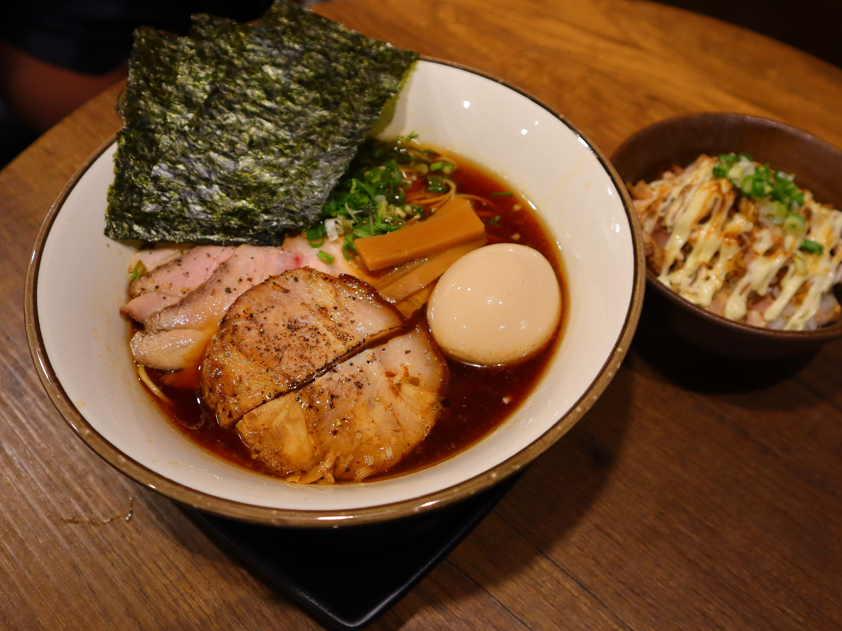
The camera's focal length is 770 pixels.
[request] i need the depth for the spot at (787, 155)
1. 530 mm
2. 330 mm
[reply] 2.
[request] Give the 3D distance separating the seared pork chashu slice at (353, 413) and the sliced chashu pork at (205, 297).
1. 76 mm
2. 166 mm
[reply] 1.
[request] Determine whether the seared pork chashu slice at (353, 413) or the brown side bowl at (812, 176) is closer to the camera.
1. the brown side bowl
2. the seared pork chashu slice
[reply] 2.
